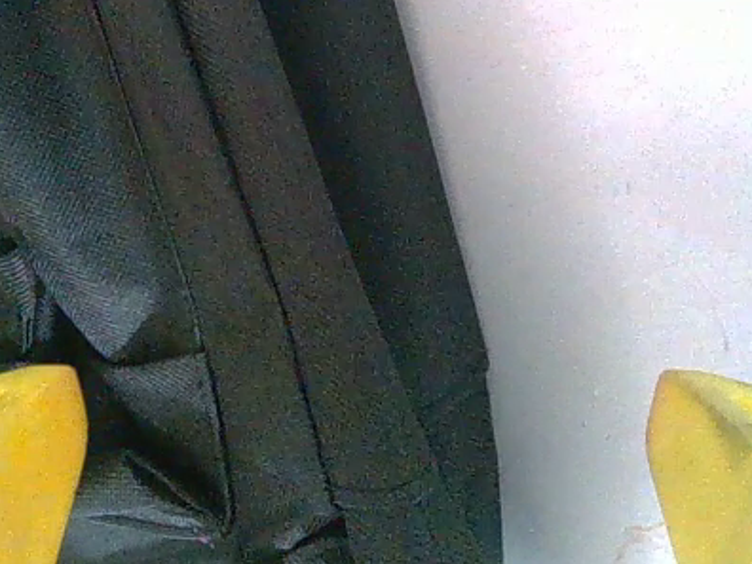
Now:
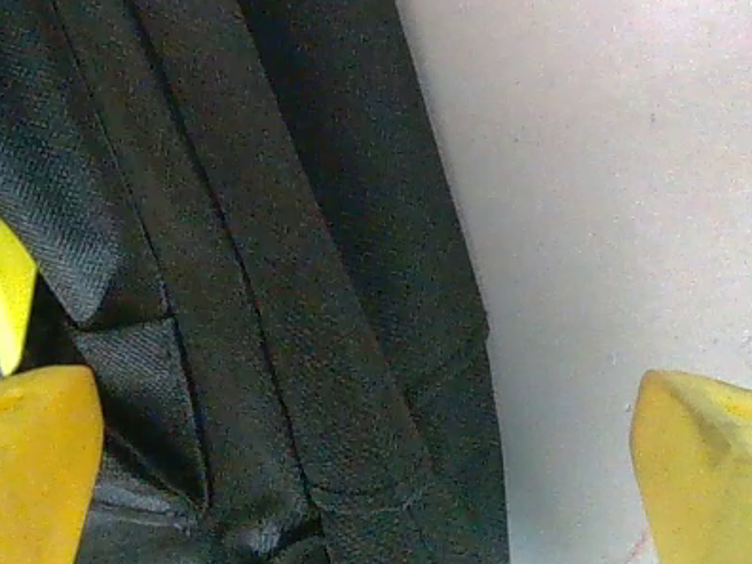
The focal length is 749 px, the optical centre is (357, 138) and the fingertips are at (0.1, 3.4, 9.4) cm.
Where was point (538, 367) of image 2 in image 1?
[532, 400]
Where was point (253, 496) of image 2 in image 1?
[279, 506]
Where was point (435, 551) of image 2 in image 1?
[442, 552]
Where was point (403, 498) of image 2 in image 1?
[416, 493]
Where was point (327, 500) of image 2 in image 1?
[350, 499]
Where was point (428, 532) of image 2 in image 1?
[436, 532]
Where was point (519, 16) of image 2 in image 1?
[516, 96]
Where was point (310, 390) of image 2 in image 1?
[338, 408]
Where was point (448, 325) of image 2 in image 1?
[453, 359]
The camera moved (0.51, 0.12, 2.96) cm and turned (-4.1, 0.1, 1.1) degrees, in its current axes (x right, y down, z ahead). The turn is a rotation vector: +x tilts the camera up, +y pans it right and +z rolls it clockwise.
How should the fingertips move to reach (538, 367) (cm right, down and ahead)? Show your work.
In image 1: (532, 400)
Lens distortion: small
Without the rotation = (532, 400) rotated by (4.1, -0.1, -1.1) degrees = (531, 338)
Parallax in y = 338 - 367 = -29 px
Pixels from centre = 338 - 138 = 200 px
Depth = (focal length · move down - pixels from centre · move ahead) / parallax = (749 · 0.12 - 200 · 2.96) / (-29) = (89.88 - 592) / (-29) = -502.12 / (-29) = 17.3 cm
Right of the camera = (x - centre x) · depth / focal length = (538 - 357) · 17.3 / 749 = 4.2 cm
Down from the camera = (y - centre y) · depth / focal length = (367 - 138) · 17.3 / 749 = 5.3 cm
From the fingertips = (right, down, depth) - fingertips = (4.2, 5.3, 17.3) - (0.1, 3.4, 9.4) = (4.1, 1.9, 7.9) cm
Between the fingers? no
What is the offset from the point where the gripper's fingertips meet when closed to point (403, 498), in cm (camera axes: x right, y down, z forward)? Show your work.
In image 1: (416, 493)
Lens distortion: small
Without the rotation = (416, 493) rotated by (4.1, -0.1, -1.1) degrees = (419, 428)
Parallax in y = 428 - 498 = -70 px
Pixels from centre = 428 - 138 = 290 px
Depth = (focal length · move down - pixels from centre · move ahead) / parallax = (749 · 0.12 - 290 · 2.96) / (-70) = (89.88 - 858.4) / (-70) = -768.52 / (-70) = 11.0 cm
Right of the camera = (x - centre x) · depth / focal length = (403 - 357) · 11.0 / 749 = 0.7 cm
Down from the camera = (y - centre y) · depth / focal length = (498 - 138) · 11.0 / 749 = 5.3 cm
From the fingertips = (right, down, depth) - fingertips = (0.7, 5.3, 11.0) - (0.1, 3.4, 9.4) = (0.6, 1.9, 1.6) cm
Between the fingers? no
